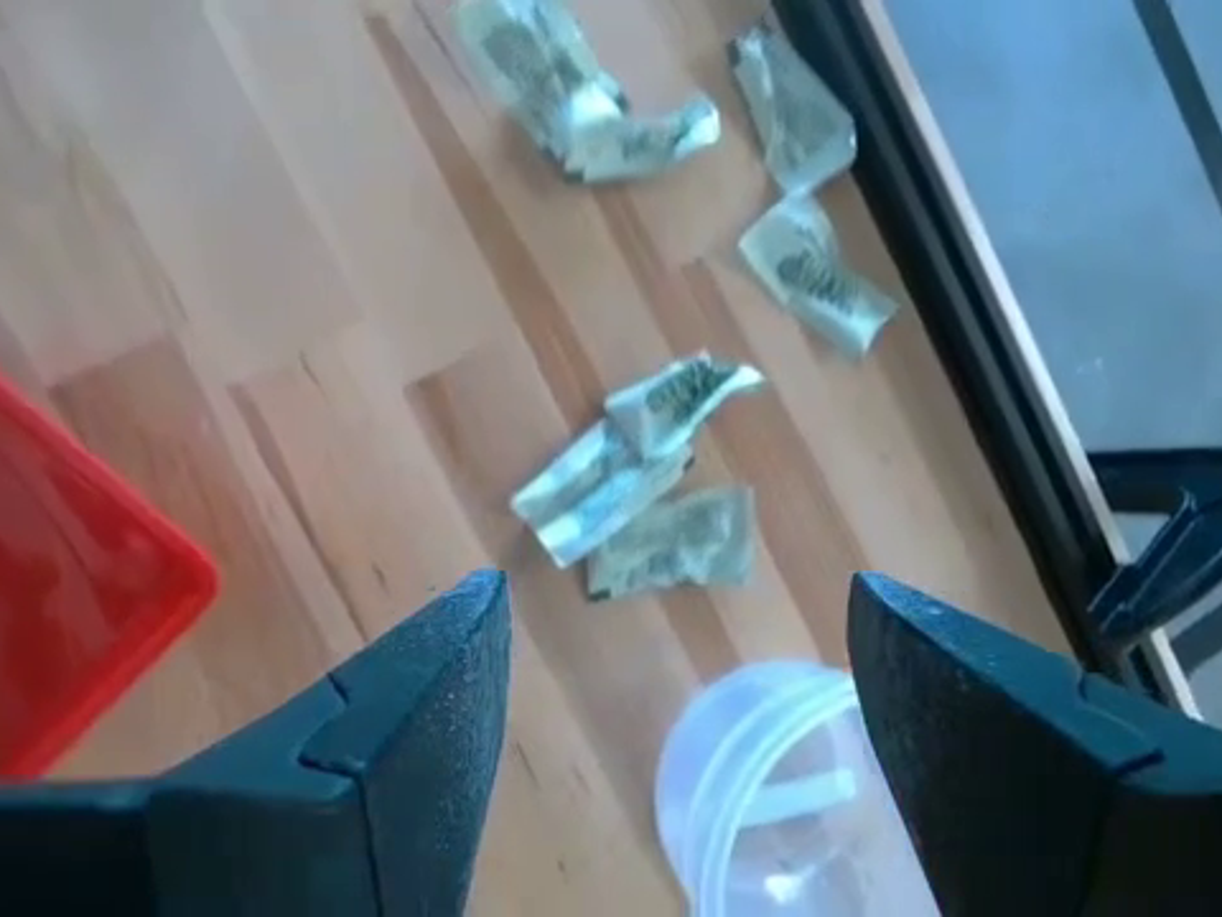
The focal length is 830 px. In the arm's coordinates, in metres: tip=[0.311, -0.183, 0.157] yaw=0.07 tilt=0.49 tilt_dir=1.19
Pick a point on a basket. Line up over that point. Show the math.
Basket: at (14, 584)
Where the gripper would land: (530, 558)
Error right in the image ≈ -0.149 m
Error up in the image ≈ -0.006 m
Image right, in the arm's axes = (cos(yaw), sin(yaw)) = (cos(0.07), sin(0.07)) = (0.998, 0.070)
Image up, in the arm's axes = (-sin(yaw), cos(yaw)) = (-0.070, 0.998)
Move = error right · image right + error up · image up = -0.149 · (0.998, 0.070) + (-0.006) · (-0.070, 0.998) = (-0.148, -0.016) m
Goal = tip + move = (0.311, -0.183) + (-0.148, -0.016) = (0.163, -0.199) m
Distance to move = √((-0.148)² + (-0.016)²) = 0.149 m
Lined up to begin with (within 0.02 m)? 0.149 ≥ 0.02, so no
